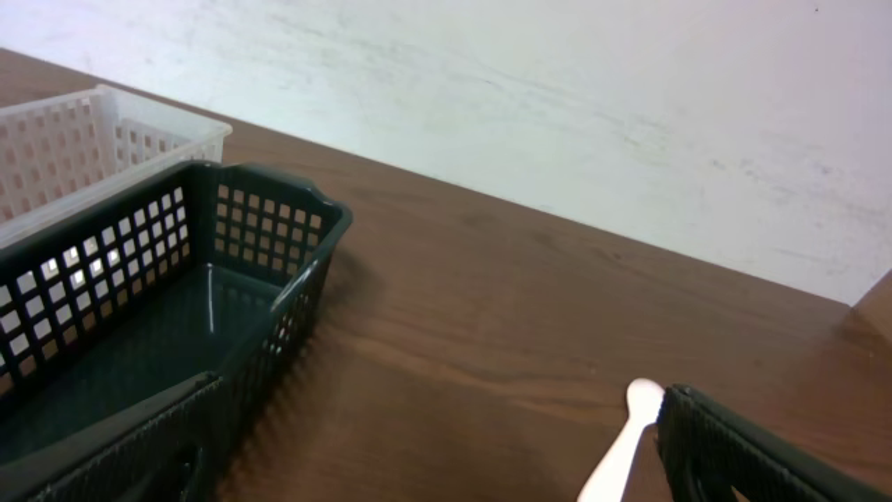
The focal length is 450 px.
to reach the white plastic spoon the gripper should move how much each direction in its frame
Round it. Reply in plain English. About 0.12 m to the right, 0.19 m down and 0.15 m forward.
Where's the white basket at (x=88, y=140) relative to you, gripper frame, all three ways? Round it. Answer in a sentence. Go 0.28 m to the left, 0.00 m up and 0.29 m forward.
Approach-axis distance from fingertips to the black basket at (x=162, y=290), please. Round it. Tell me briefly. Around 0.20 m to go.
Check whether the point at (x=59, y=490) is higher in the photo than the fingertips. No.
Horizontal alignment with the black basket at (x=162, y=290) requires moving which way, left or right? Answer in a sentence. I'd say left.
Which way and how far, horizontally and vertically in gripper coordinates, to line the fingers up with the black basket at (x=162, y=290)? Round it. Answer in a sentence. To line the gripper up with the black basket at (x=162, y=290) in its own frame, it should move 0.20 m to the left and 0.09 m down.
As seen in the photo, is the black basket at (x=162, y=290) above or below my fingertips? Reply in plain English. The black basket at (x=162, y=290) appears above the fingertips in the photo.
